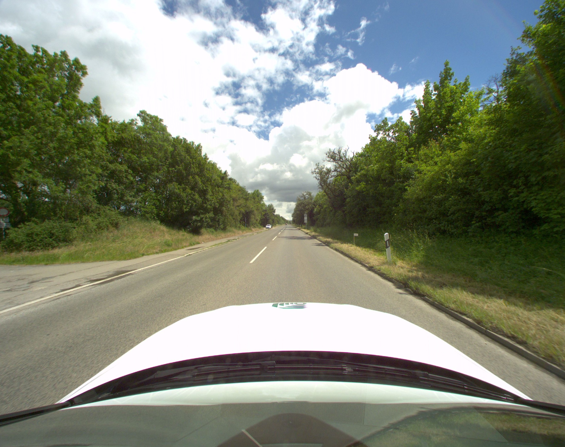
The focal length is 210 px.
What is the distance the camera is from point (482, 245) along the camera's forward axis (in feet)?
22.2

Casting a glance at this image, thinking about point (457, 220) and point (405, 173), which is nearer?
point (457, 220)

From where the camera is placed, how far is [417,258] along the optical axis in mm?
8053

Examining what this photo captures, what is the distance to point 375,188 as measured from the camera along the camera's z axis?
54.7ft

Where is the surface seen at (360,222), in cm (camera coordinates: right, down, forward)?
(710, -1, 2024)

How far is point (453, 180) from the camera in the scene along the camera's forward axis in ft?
30.1

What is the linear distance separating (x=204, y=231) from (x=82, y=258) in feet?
46.7

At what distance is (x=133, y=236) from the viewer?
571 inches

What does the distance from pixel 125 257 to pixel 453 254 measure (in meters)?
14.5

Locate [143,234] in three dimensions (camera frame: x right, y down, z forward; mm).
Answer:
(-10362, 851, 15382)

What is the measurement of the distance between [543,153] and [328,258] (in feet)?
22.4

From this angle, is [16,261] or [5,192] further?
[5,192]

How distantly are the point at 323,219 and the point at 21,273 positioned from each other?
3910cm

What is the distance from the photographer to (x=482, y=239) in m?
7.96

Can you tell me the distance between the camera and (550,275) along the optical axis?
15.6 ft

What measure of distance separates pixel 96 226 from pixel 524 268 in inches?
787

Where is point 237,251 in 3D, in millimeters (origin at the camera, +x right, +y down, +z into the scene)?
(-2819, 1685, 12151)

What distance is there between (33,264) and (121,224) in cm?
556

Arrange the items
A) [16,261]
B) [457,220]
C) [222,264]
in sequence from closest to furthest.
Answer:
[222,264]
[457,220]
[16,261]

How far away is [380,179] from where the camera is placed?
1817cm

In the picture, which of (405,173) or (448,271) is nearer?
(448,271)

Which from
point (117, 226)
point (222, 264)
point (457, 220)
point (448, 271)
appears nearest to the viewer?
point (448, 271)

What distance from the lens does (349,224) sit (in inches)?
894
